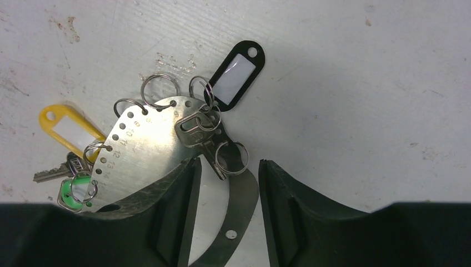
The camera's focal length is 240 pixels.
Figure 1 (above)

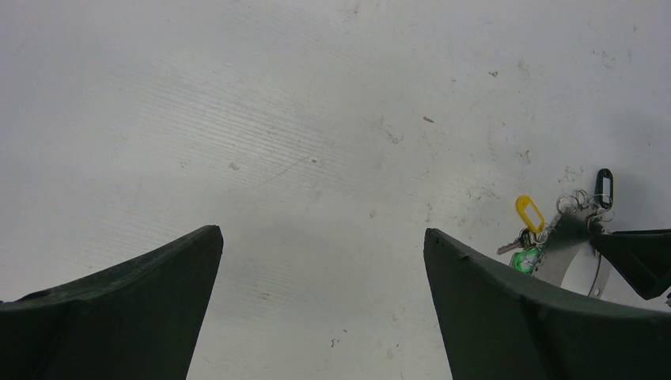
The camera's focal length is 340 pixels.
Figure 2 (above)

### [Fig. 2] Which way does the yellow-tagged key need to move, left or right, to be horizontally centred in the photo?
left

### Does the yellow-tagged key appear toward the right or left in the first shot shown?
left

